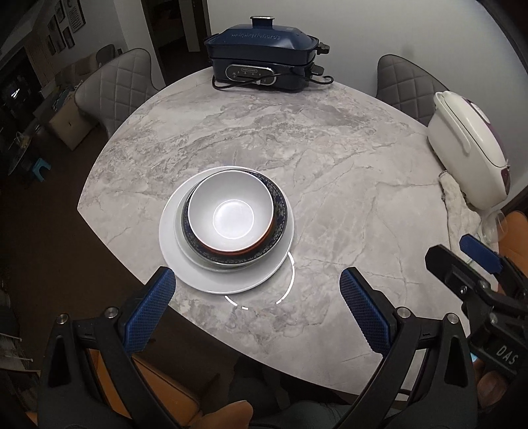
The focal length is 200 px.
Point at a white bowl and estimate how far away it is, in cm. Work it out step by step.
Position in the image: (230, 213)
Endpoints: (187, 211), (273, 211)
Size in the image = 273 - 187 = 86 px
True size ≈ 11.2 cm
Distance = focal length · true size / size in the image = 200 · 11.2 / 86 = 26.0 cm
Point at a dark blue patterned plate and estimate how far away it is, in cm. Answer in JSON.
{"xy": [251, 255], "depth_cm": 25.1}
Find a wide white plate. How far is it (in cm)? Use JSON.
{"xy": [206, 280], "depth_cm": 28.3}
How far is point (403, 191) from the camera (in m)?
0.365
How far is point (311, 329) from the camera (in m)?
0.262
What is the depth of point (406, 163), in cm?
40.4
